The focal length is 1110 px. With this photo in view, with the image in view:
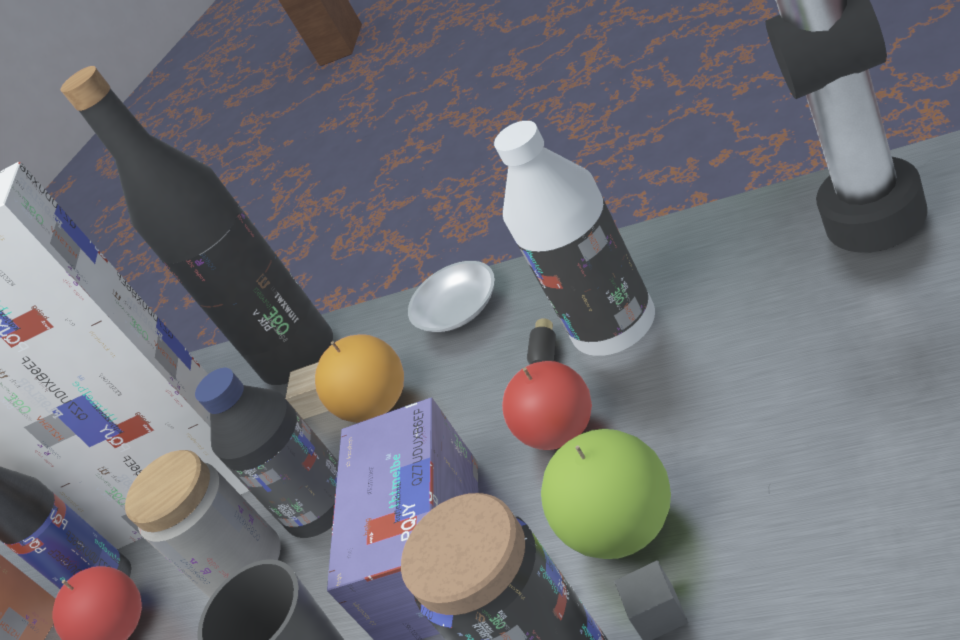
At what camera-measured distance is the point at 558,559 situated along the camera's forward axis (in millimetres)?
701

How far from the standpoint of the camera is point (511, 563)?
20.54 inches

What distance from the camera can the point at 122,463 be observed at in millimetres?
845

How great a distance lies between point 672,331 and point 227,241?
35.2 centimetres

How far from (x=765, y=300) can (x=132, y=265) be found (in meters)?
2.737

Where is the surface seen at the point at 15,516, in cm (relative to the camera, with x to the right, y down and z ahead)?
(-33.2, 14.0, 79.5)

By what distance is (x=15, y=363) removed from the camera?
0.774m

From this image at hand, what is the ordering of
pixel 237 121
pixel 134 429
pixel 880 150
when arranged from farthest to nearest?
pixel 237 121
pixel 134 429
pixel 880 150

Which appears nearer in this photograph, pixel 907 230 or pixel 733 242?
pixel 907 230

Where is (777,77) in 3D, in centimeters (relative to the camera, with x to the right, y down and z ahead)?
(66.5, -54.2, 248.8)

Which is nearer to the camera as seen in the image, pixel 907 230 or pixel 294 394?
pixel 907 230

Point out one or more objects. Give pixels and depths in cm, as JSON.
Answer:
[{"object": "bottle", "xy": [271, 452], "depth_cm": 75.9}, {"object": "box", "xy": [386, 508], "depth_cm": 69.3}]

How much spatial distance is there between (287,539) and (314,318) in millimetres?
211

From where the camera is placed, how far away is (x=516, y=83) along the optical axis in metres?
2.989

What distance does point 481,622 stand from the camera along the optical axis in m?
0.524

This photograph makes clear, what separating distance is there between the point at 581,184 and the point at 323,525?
0.308 m

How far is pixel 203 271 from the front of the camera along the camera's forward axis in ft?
2.876

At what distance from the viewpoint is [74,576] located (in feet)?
2.667
